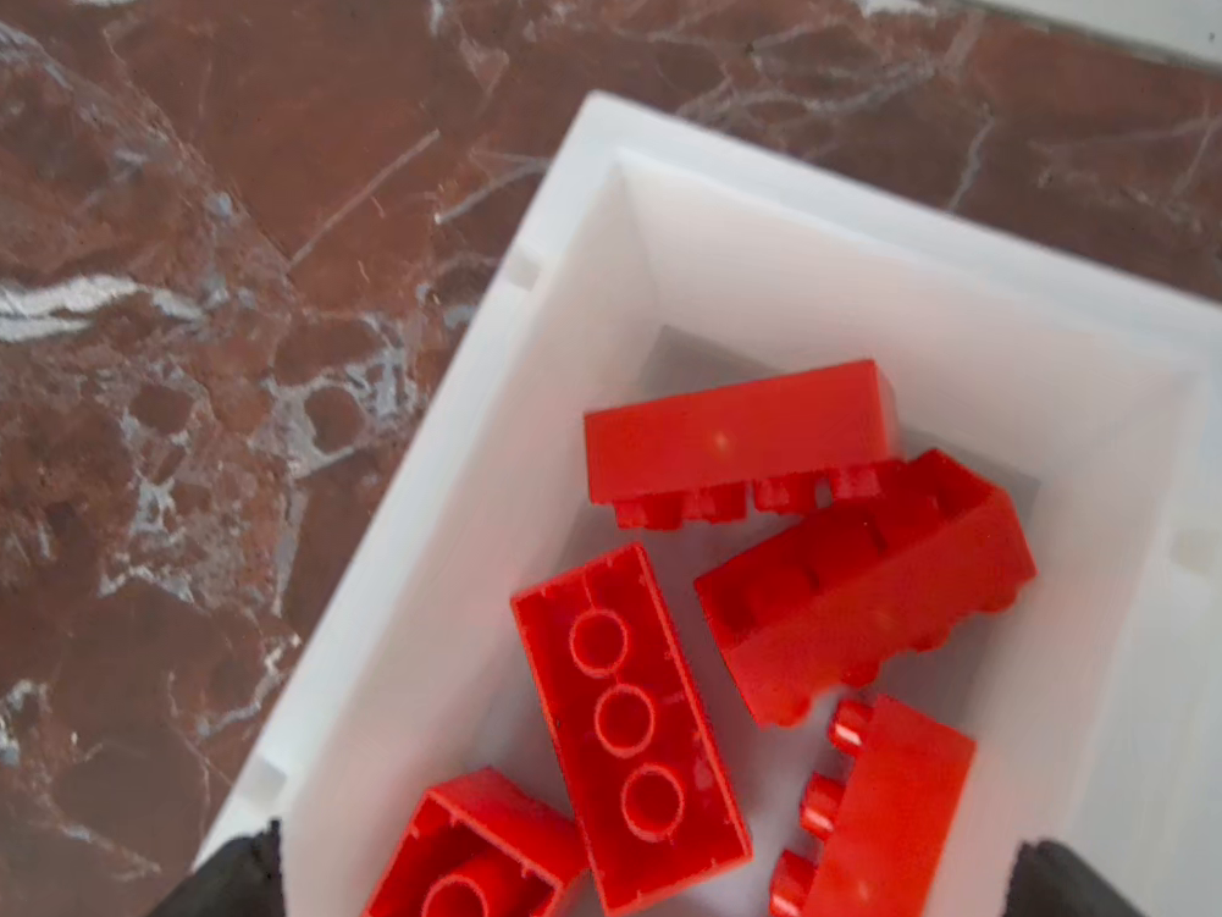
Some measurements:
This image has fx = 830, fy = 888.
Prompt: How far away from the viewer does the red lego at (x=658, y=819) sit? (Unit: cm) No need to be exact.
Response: 17 centimeters

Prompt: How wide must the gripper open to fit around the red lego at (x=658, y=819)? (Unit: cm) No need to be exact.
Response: 3 centimeters

